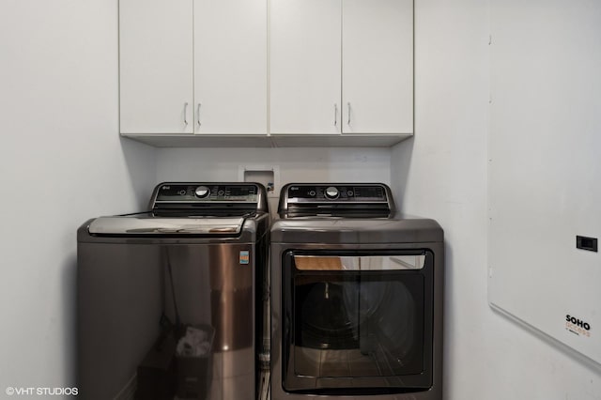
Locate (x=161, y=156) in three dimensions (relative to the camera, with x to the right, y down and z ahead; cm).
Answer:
(-84, -27, 159)

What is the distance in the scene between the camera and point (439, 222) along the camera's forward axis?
3.37 ft

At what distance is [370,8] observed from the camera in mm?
1229

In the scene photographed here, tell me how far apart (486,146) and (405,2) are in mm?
902

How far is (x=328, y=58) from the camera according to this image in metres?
1.23

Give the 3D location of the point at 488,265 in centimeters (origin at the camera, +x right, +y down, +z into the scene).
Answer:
(55, 19, 76)

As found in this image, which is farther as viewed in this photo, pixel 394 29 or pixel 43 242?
pixel 394 29

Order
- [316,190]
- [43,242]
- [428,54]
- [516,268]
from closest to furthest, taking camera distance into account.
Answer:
[516,268], [43,242], [428,54], [316,190]

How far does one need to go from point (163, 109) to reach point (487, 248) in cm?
141

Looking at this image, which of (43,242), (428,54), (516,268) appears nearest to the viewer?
(516,268)

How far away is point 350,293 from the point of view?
38.1 inches

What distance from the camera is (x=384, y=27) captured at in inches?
48.4

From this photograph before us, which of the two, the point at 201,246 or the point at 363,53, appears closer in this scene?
the point at 201,246

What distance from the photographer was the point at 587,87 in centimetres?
49

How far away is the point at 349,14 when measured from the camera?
4.01 ft

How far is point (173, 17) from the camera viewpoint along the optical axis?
3.98 ft

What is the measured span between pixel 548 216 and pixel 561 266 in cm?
11

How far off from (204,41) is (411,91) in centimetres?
101

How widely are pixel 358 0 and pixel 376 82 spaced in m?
0.39

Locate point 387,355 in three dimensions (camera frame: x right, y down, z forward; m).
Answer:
(0.33, 0.58, 0.98)

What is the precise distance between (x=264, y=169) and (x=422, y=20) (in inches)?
42.1

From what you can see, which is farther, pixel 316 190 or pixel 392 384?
pixel 316 190

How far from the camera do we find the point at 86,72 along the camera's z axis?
1.03 metres
